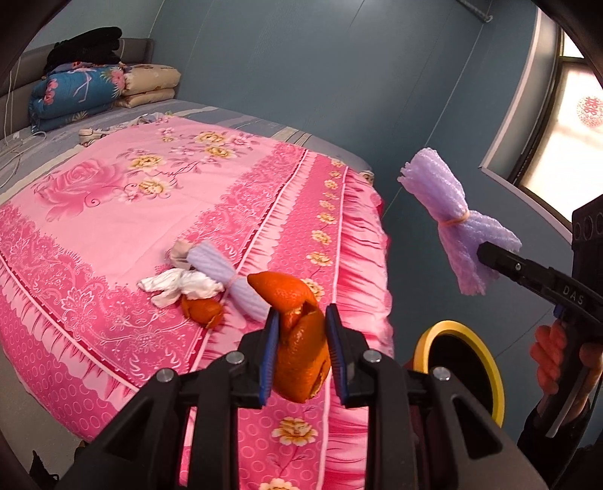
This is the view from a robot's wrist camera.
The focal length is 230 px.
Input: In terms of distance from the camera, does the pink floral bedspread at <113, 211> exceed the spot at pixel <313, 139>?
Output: no
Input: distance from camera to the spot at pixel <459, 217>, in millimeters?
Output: 151 mm
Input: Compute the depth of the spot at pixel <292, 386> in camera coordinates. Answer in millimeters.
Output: 105 mm
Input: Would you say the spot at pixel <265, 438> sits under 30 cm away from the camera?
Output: yes
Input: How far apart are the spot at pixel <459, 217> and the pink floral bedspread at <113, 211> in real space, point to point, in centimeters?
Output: 58.9 cm
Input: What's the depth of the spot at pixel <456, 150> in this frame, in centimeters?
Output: 97.2 cm
